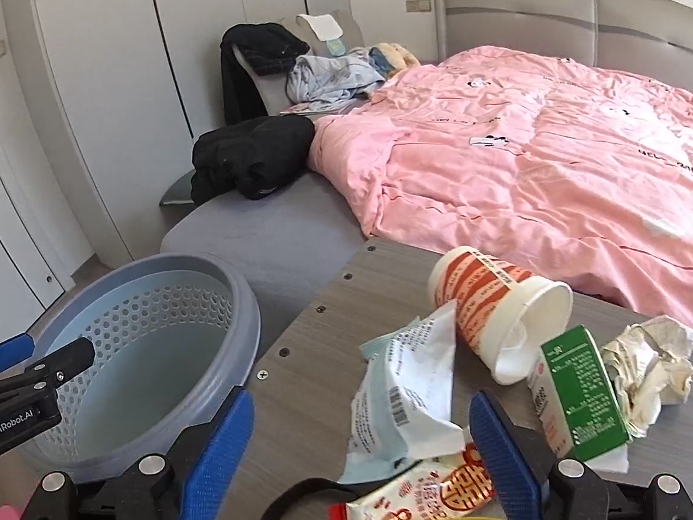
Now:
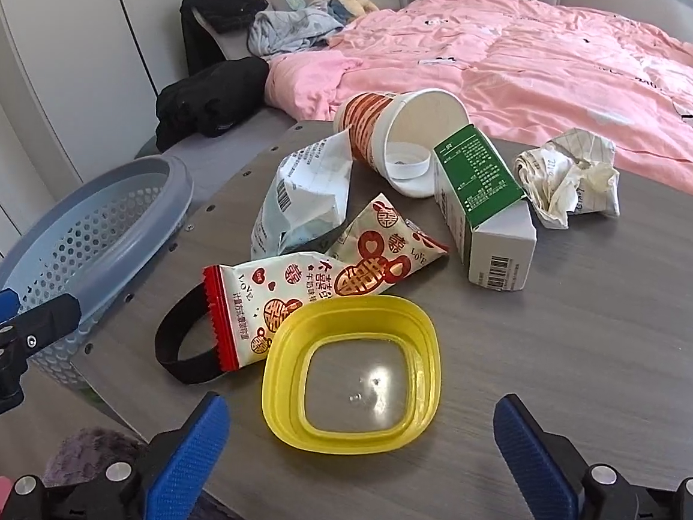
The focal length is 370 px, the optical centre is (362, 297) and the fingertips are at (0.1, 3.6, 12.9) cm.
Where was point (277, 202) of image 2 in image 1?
[390, 412]
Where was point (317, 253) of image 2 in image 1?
[427, 465]
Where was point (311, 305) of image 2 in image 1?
out of view
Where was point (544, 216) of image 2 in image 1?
[631, 430]
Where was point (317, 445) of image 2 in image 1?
out of view
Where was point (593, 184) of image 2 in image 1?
[673, 385]
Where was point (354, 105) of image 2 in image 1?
[459, 274]
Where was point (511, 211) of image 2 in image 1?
[616, 451]
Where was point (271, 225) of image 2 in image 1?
[382, 434]
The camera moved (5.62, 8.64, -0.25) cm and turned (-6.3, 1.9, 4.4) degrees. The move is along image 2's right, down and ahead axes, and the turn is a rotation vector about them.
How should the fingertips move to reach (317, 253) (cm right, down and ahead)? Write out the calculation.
Match in image 1: (427, 465)
Lens distortion: too large to triangulate
Estimated depth ≈ 18.7 cm
Right of the camera = (x - centre x) × depth / focal length = (317 - 362) × 18.7 / 370 = -2.3 cm
Down from the camera = (y - centre y) × depth / focal length = (253 - 297) × 18.7 / 370 = -2.2 cm
Offset = (right, down, depth) - fingertips = (-2.3, -2.2, 18.7) - (0.1, 3.6, 12.9) = (-2.4, -5.8, 5.8) cm
Would closing now pinch that exact spot? no
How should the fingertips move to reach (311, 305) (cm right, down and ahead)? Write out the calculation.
Match in image 1: out of view, so can't triangulate
Estimated depth ≈ 16.8 cm
Right of the camera = (x - centre x) × depth / focal length = (311 - 362) × 16.8 / 370 = -2.3 cm
Down from the camera = (y - centre y) × depth / focal length = (305 - 297) × 16.8 / 370 = 0.4 cm
Offset = (right, down, depth) - fingertips = (-2.3, 0.4, 16.8) - (0.1, 3.6, 12.9) = (-2.4, -3.2, 3.9) cm
Would closing now pinch that exact spot? no
